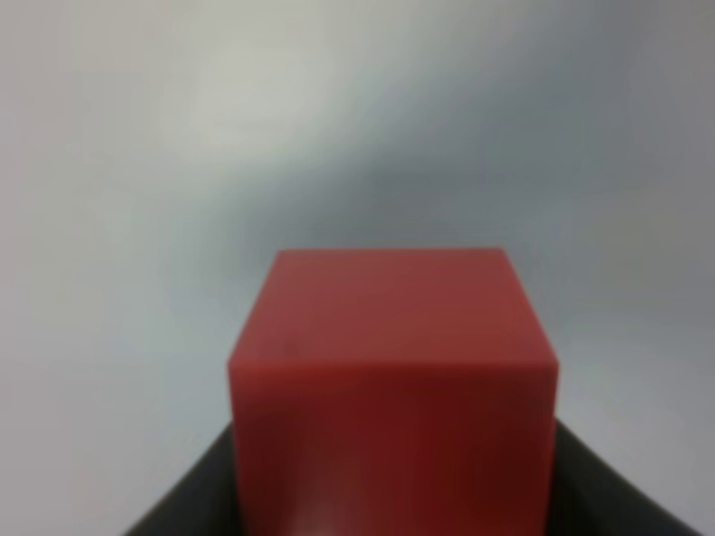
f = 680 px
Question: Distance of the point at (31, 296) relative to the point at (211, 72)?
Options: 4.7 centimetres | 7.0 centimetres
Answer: 7.0 centimetres

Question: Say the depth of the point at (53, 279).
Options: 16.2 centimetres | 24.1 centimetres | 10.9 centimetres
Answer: 16.2 centimetres

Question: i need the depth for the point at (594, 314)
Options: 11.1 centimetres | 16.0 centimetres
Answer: 16.0 centimetres

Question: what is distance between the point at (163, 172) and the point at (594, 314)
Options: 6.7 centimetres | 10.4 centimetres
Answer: 10.4 centimetres

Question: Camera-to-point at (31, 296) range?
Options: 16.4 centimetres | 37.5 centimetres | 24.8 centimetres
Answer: 16.4 centimetres

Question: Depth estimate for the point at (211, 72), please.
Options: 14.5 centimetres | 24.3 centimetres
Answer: 14.5 centimetres

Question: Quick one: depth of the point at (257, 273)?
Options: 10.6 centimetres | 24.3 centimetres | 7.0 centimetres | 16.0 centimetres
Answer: 16.0 centimetres

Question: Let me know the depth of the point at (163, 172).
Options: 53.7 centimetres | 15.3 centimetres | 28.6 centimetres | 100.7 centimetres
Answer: 15.3 centimetres

